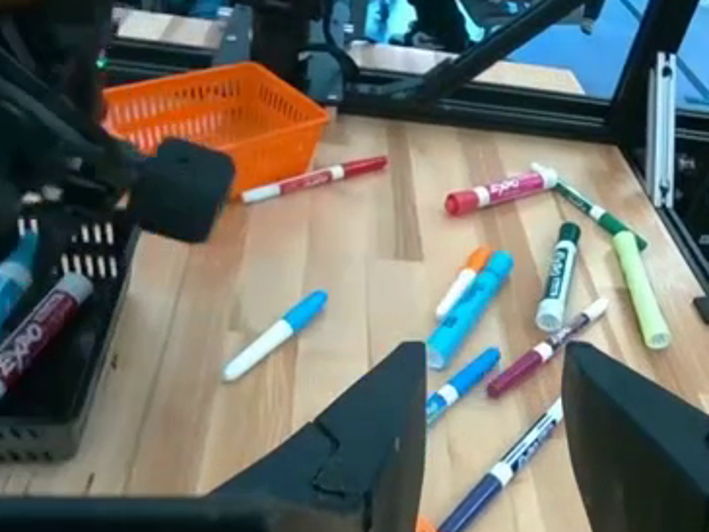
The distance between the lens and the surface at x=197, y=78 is 54.2cm.
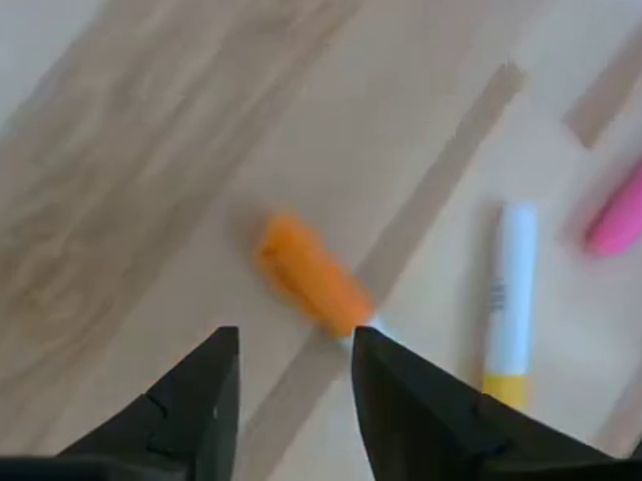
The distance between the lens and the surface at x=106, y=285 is 11.7cm.
